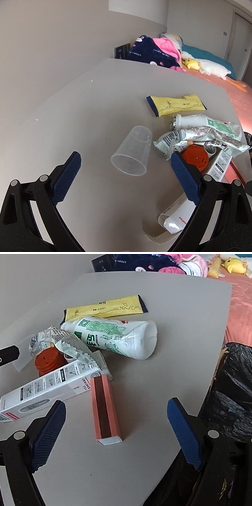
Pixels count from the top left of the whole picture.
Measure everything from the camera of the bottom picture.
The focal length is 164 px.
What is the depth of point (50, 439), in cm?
8.2
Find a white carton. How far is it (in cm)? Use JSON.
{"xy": [47, 391], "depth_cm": 15.8}
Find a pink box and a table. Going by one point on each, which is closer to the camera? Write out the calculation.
Pink box: pixel (105, 409), depth ≈ 13.6 cm
Table: pixel (169, 308), depth ≈ 24.9 cm
Comparison: 13.6 < 24.9
Closer to the camera: pink box
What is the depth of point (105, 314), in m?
0.26
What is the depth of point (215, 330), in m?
0.19
